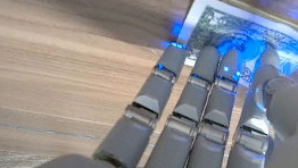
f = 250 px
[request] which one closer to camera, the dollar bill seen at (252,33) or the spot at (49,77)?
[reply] the dollar bill seen at (252,33)
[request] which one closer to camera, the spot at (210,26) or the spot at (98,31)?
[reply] the spot at (210,26)
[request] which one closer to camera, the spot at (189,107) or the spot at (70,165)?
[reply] the spot at (70,165)
